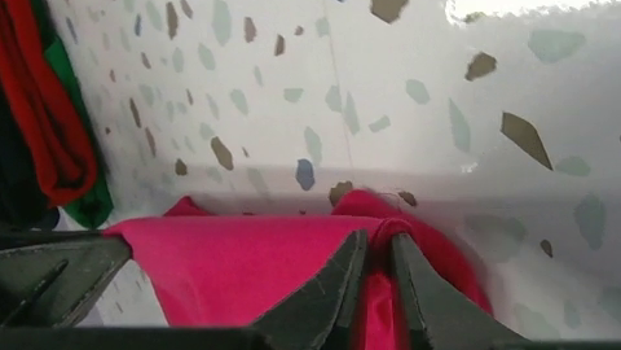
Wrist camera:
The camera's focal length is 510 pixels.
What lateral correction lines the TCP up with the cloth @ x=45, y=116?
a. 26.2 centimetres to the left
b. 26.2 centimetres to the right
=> a.
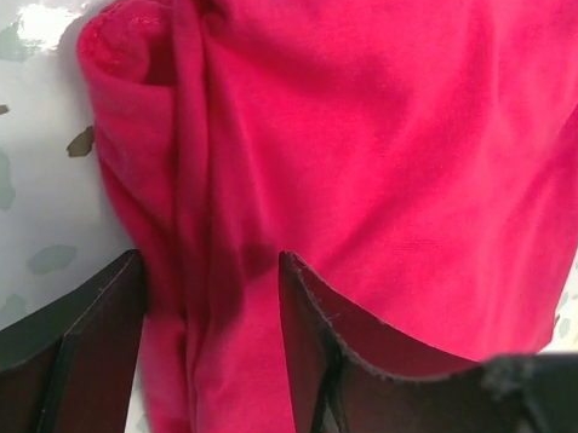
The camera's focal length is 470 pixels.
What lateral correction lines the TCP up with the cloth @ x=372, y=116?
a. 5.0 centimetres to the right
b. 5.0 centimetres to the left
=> a.
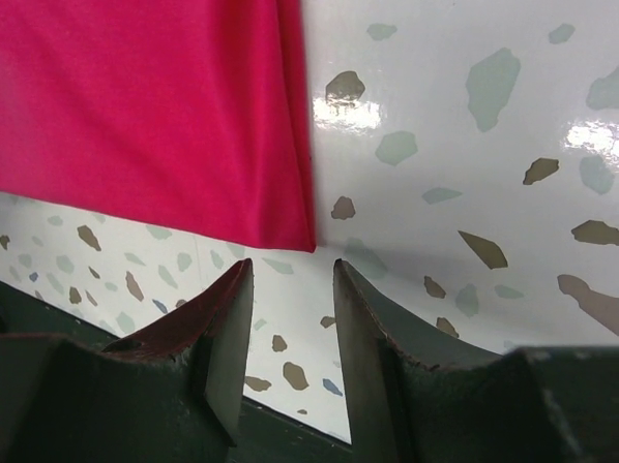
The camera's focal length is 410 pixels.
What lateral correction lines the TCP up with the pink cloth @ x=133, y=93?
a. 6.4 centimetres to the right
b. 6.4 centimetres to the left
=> b.
